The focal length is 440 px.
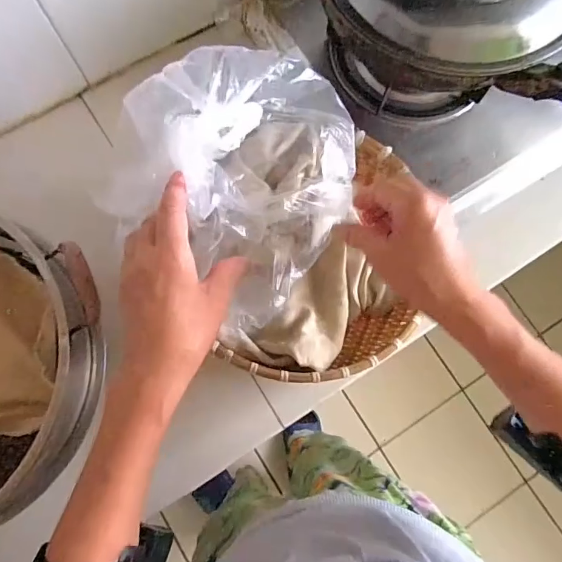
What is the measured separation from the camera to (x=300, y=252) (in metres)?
0.439

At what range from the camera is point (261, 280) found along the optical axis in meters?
0.426

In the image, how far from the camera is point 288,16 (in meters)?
0.639

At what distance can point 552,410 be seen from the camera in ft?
0.962

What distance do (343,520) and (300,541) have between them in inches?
1.58

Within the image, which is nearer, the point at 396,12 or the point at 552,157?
the point at 396,12

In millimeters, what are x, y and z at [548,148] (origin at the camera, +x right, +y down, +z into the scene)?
(375, -186, 613)

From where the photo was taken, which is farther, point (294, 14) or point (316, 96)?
point (294, 14)

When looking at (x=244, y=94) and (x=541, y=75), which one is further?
(x=541, y=75)

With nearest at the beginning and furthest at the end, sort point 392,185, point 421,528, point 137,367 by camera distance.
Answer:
point 137,367 → point 392,185 → point 421,528

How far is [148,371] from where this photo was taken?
11.85 inches

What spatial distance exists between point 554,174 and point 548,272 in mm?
1218

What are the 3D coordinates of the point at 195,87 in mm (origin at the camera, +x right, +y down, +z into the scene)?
(-71, -160, 362)

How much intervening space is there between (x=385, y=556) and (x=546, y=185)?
20.05 inches

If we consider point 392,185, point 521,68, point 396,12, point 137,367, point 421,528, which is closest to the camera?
point 137,367

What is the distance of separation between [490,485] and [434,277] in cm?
112.5

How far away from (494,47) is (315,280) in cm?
34.5

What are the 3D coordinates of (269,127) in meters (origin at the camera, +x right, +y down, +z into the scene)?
(-0.011, -0.154, 0.440)

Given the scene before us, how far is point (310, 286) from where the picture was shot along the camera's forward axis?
1.540ft

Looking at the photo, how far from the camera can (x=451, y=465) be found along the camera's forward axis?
1.263 m

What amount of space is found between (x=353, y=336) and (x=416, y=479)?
3.287 feet

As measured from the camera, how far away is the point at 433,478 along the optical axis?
50.49 inches

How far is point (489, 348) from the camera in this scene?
1.009 feet
